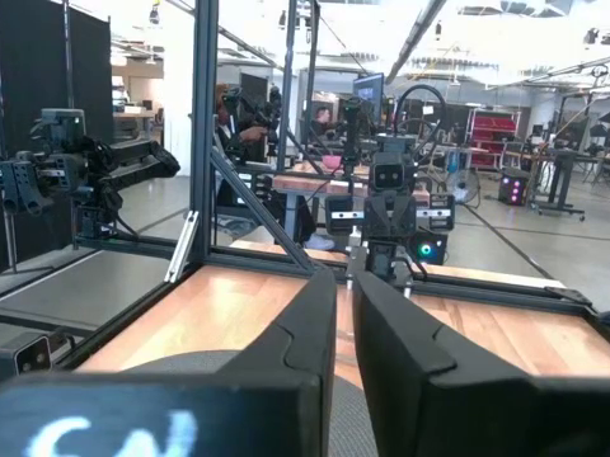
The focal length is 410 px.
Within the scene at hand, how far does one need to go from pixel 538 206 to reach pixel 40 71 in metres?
5.080

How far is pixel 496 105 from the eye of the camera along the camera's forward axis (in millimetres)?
4691

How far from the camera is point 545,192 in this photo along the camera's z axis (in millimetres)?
4702

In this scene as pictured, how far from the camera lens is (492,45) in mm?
4357

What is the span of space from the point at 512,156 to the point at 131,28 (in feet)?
15.082

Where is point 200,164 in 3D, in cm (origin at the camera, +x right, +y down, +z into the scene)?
(-20.6, -12.6, 80.6)

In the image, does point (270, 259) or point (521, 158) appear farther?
point (521, 158)

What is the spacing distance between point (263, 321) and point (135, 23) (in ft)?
16.204

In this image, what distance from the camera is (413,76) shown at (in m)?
4.760

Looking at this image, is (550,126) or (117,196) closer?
(117,196)

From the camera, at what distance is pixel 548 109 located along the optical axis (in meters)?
4.581

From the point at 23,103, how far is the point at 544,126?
16.374 feet

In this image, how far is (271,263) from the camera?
838mm

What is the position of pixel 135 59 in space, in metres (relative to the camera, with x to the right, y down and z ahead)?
(-2.016, -2.017, 4.823)

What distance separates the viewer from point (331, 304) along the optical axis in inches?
3.28

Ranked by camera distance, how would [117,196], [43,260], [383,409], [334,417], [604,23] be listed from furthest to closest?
[604,23]
[43,260]
[117,196]
[334,417]
[383,409]

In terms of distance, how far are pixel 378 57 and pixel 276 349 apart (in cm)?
496.8

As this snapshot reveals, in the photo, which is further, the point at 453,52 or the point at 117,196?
the point at 453,52

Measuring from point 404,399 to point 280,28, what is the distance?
15.504ft

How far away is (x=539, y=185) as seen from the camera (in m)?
4.716

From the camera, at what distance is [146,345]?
1.818ft

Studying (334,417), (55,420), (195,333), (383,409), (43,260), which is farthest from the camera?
(43,260)

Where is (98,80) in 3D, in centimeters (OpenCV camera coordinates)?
(-169.6, -121.6, 333.0)
